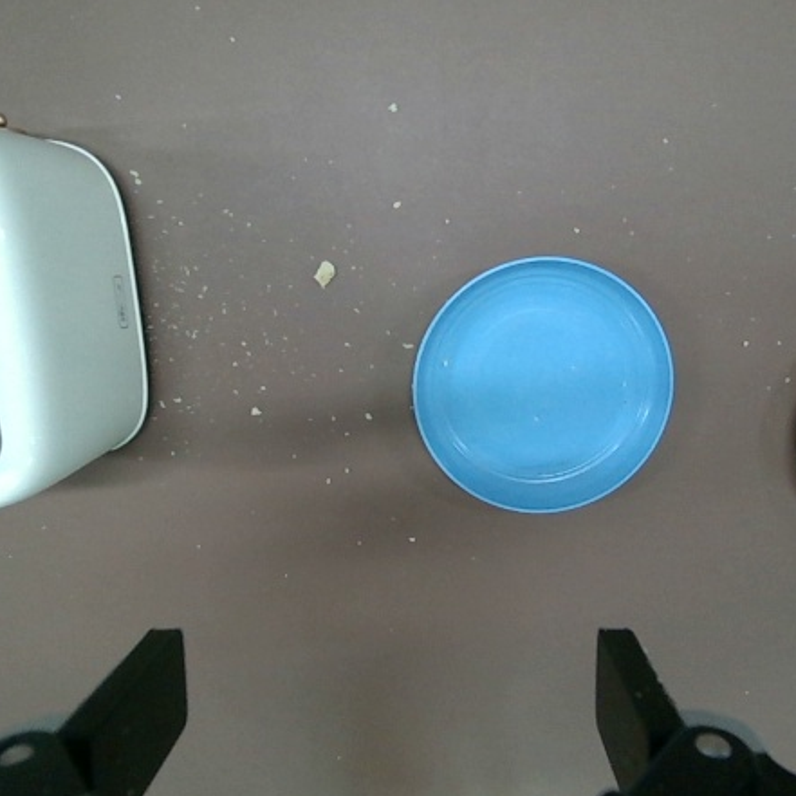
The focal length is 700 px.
If the arm reached for the image centre instead of the blue plate at (542, 388), which way would it need to shift to reach the blue plate at (542, 388), right or left?
A: right B: left
=> A
If one arm comes in from the left edge of the photo and another from the right, which arm is farther from the white toaster, right or left?
A: right B: left
=> A
If you kept only the pixel columns with index above width / 2, would the white toaster still be visible?
A: yes B: no
=> B
